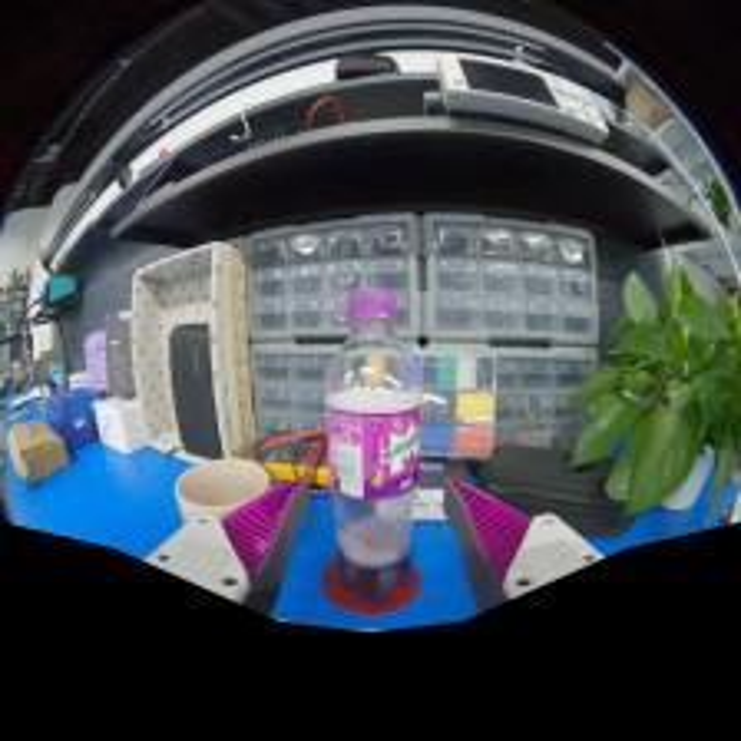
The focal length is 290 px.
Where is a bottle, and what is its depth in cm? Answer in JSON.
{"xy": [372, 388], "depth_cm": 15.3}
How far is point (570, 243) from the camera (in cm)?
32.2
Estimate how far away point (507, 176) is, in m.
0.308
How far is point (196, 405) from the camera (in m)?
0.388
